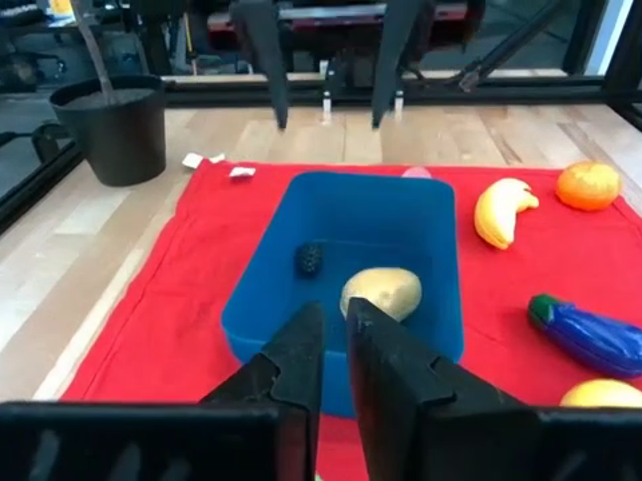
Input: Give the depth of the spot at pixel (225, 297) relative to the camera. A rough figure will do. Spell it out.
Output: thirty-three centimetres
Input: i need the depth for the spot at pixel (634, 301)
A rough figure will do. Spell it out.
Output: thirty-two centimetres
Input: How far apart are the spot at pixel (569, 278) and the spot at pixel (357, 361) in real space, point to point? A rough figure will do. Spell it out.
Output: thirty-one centimetres
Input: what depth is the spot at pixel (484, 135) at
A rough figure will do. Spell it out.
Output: fifty-seven centimetres
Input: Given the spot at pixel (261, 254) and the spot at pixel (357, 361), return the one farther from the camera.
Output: the spot at pixel (261, 254)
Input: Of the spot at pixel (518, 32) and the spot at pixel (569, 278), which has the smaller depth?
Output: the spot at pixel (569, 278)
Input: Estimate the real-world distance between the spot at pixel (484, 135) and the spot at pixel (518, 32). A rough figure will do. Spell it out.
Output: sixteen centimetres
